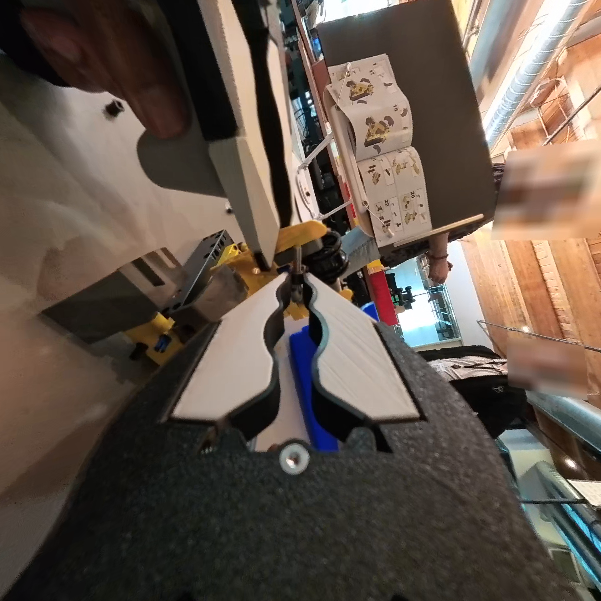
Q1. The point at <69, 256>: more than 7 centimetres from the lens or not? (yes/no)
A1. yes

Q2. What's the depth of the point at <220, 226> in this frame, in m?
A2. 0.257 metres

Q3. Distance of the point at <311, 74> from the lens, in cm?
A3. 182.6 centimetres

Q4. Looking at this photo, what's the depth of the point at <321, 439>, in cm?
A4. 32.2 centimetres

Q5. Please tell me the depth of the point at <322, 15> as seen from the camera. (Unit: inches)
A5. 157.5 inches

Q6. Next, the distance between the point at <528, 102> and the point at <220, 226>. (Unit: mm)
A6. 5166 millimetres

